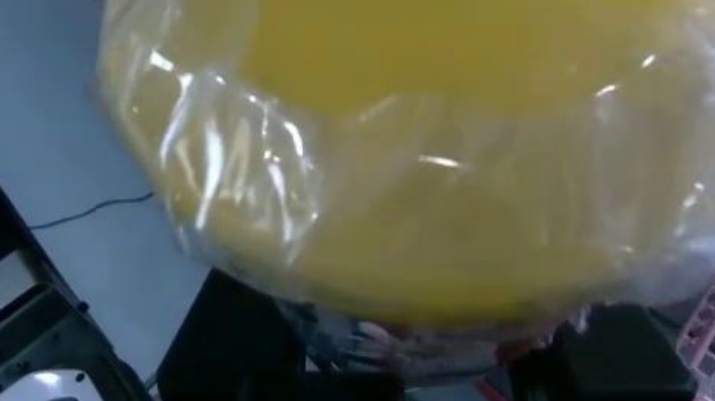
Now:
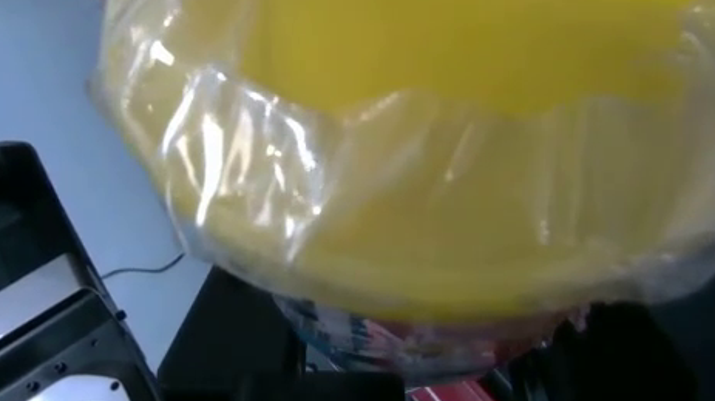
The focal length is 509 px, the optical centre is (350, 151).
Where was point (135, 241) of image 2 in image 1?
[114, 176]
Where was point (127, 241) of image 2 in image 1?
[107, 177]
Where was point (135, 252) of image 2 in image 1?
[115, 186]
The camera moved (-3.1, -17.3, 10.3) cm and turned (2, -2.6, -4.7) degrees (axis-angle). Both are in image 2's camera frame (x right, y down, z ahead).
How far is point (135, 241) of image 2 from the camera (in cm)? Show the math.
Same point in image 1: (114, 176)
Lens distortion: small
Corrected for the turn = (114, 176) rotated by (-2, 2.6, 4.7) degrees = (139, 175)
Parallax in y = 175 - 241 = -66 px
Pixels from centre = 175 - 151 = 24 px
Depth = (focal length * move down - pixels from centre * move ahead) / parallax = (509 * (-17.3) - 24 * 10.3) / (-66) = (-8805.7 - 247.2) / (-66) = -9052.9 / (-66) = 137.2 cm
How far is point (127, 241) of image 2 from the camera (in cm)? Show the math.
Same point in image 1: (107, 177)
Lens distortion: small
Corrected for the turn = (107, 177) rotated by (-2, 2.6, 4.7) degrees = (132, 175)
Parallax in y = 175 - 241 = -66 px
Pixels from centre = 175 - 151 = 24 px
Depth = (focal length * move down - pixels from centre * move ahead) / parallax = (509 * (-17.3) - 24 * 10.3) / (-66) = (-8805.7 - 247.2) / (-66) = -9052.9 / (-66) = 137.2 cm
